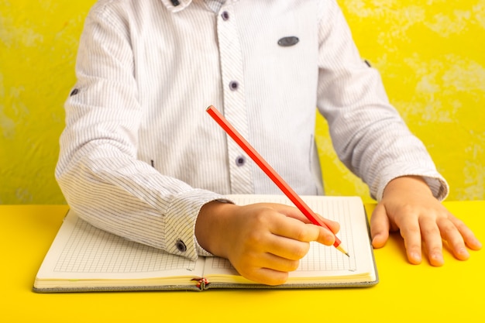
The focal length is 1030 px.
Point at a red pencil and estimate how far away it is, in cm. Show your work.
Pixel: (271, 172)
Edge pixels: (209, 107), (349, 255)
Apparent size = sqrt((349 - 209)**2 + (255 - 107)**2) = 204 px
True size ~ 16.9 cm
Distance from the camera = focal length * true size / apparent size = 1030 * 16.9 / 204 = 85.3 cm
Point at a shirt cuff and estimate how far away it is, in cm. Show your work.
Pixel: (425, 174)
Edge pixels: (378, 182), (447, 183)
Apparent size = sqrt((447 - 378)**2 + (183 - 182)**2) = 69 px
True size ~ 6.9 cm
Distance from the camera = focal length * true size / apparent size = 1030 * 6.9 / 69 = 103.0 cm
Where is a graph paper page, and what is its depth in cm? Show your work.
Pixel: (108, 255)
Edge pixels: (50, 249), (202, 268)
Apparent size = sqrt((202 - 50)**2 + (268 - 249)**2) = 153 px
True size ~ 13.1 cm
Distance from the camera = focal length * true size / apparent size = 1030 * 13.1 / 153 = 88.2 cm
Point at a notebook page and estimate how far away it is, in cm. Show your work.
Pixel: (318, 251)
Edge pixels: (207, 259), (368, 235)
Apparent size = sqrt((368 - 207)**2 + (259 - 235)**2) = 163 px
True size ~ 14.0 cm
Distance from the camera = focal length * true size / apparent size = 1030 * 14.0 / 163 = 88.5 cm
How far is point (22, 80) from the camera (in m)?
1.38
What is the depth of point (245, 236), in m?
0.84
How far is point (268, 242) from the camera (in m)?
0.83
